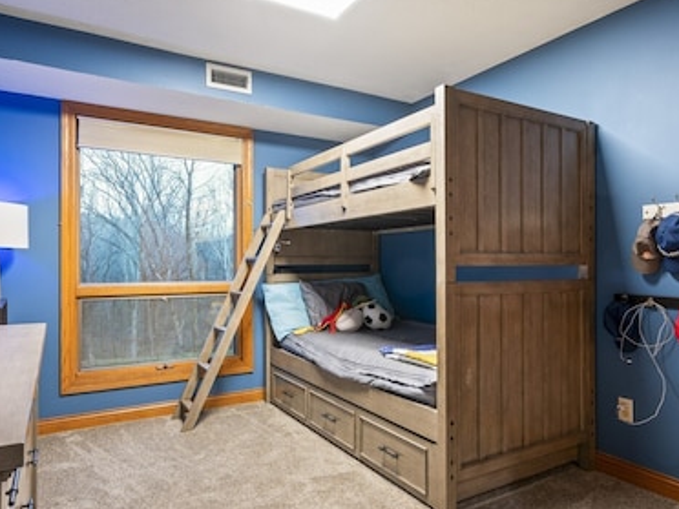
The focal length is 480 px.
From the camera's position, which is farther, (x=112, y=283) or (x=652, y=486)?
(x=112, y=283)

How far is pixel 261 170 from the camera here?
157 inches

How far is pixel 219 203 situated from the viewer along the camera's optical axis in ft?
12.7

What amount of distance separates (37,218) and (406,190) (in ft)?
8.08

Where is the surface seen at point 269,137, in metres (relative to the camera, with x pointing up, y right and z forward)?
(0.96, -0.58, 4.00)

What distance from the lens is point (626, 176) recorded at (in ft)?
8.34

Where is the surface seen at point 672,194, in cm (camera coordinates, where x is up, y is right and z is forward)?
(29, 163, 235)

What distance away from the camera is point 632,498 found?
2.27 meters

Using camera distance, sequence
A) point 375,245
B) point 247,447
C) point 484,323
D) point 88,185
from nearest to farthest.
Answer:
point 484,323, point 247,447, point 88,185, point 375,245

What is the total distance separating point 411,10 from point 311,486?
256 cm

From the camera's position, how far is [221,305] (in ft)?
12.4

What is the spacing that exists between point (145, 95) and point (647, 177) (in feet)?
9.90

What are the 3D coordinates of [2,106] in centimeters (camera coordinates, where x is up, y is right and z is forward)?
(96, -218, 315)

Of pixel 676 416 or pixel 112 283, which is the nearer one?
pixel 676 416

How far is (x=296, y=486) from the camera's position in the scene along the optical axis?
2.40 meters

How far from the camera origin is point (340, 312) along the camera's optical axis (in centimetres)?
364

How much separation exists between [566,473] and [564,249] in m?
1.20

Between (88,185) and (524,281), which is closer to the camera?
(524,281)

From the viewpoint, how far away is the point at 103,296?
135 inches

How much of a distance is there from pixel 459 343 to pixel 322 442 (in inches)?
50.3

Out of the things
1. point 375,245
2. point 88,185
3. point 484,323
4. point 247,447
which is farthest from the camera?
point 375,245

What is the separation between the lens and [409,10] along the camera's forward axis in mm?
2652

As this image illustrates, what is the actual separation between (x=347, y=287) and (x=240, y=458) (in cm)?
168
